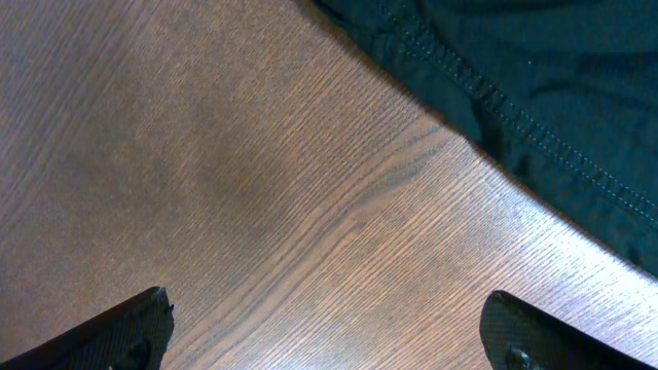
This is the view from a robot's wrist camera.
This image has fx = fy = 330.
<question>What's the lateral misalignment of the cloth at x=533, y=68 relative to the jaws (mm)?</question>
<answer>107 mm to the right or so.</answer>
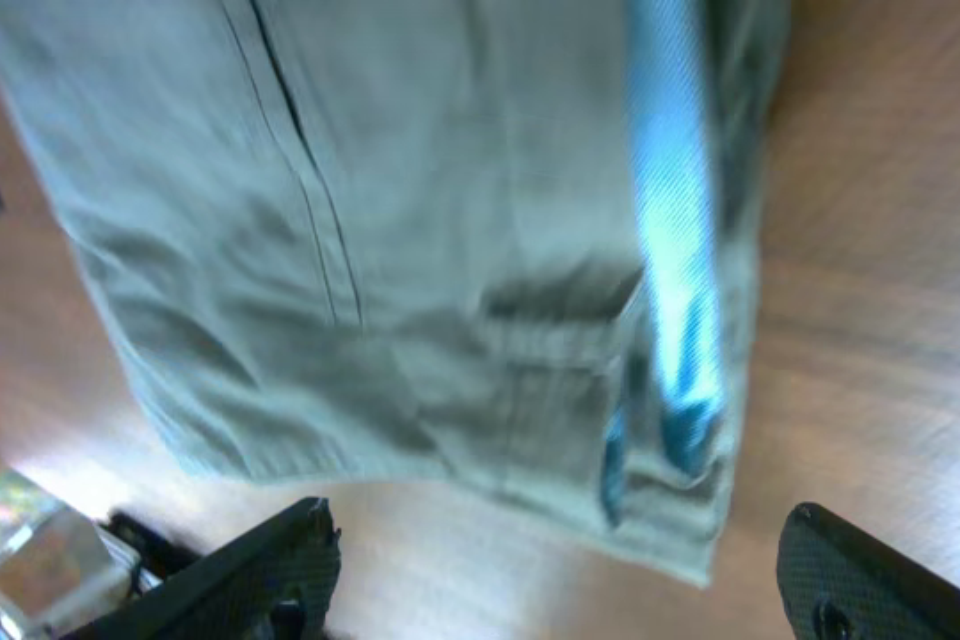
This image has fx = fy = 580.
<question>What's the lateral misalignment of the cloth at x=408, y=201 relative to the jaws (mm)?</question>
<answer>51 mm to the left or so.</answer>
